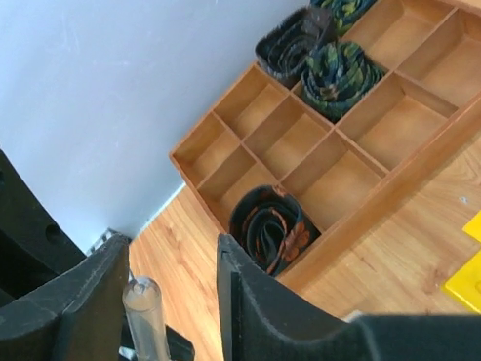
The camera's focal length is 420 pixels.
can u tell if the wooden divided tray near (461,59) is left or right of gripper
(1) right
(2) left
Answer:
1
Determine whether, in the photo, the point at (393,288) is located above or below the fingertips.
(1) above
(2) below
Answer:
2
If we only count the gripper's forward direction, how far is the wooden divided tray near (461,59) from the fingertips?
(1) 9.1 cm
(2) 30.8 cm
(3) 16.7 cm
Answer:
2
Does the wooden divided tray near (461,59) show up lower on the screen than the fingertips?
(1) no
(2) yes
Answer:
1
